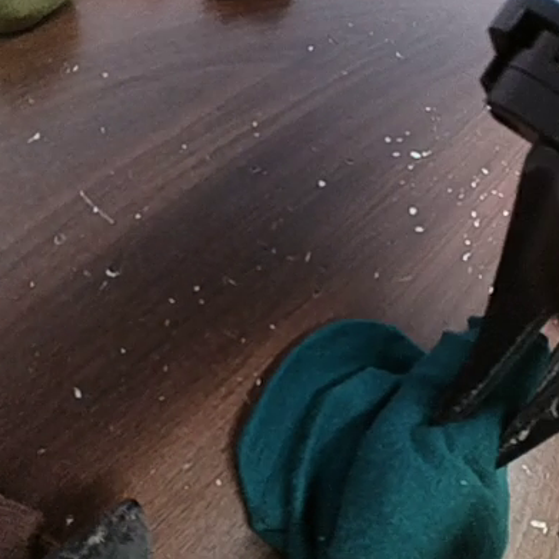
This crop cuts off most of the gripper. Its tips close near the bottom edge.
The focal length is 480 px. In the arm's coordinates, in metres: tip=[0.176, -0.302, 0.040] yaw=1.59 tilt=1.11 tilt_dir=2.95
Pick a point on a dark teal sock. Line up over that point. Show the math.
Dark teal sock: at (382, 505)
Spot straight below the gripper: (356, 532)
Gap right in the image ≈ 0.006 m
Gap up in the image ≈ 0.006 m
Image right, in the arm's axes = (cos(yaw), sin(yaw)) = (cos(1.59), sin(1.59)) = (-0.019, 1.000)
Image up, in the arm's axes = (-sin(yaw), cos(yaw)) = (-1.000, -0.019)
Move = gap right · image right + gap up · image up = 0.006 · (-0.019, 1.000) + 0.006 · (-1.000, -0.019) = (-0.006, 0.006) m
Target = tip + move = (0.176, -0.302) + (-0.006, 0.006) = (0.170, -0.296) m
Distance to move = √((-0.006)² + 0.006²) = 0.008 m
Lined up before the move (within 0.02 m)? 0.008 < 0.02, so yes
